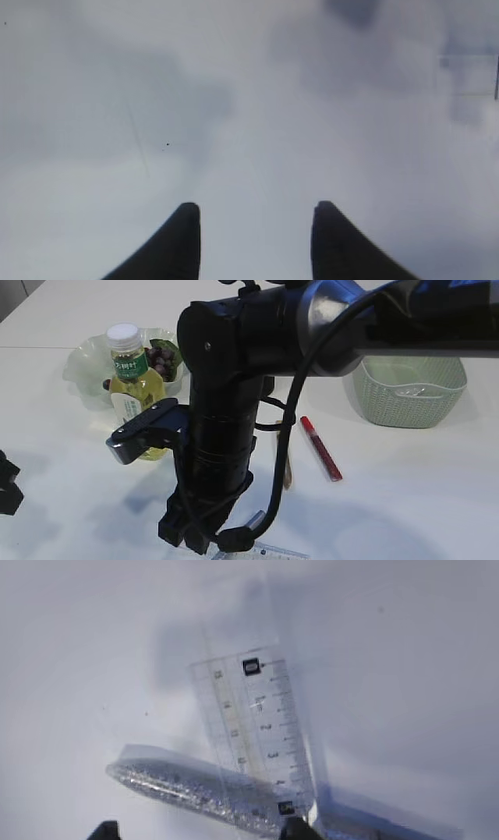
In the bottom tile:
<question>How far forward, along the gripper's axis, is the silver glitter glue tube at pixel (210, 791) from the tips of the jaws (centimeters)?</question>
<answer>The silver glitter glue tube at pixel (210, 791): 5.8 cm.</answer>
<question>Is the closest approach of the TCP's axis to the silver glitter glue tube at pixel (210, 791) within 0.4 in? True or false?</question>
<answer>False</answer>
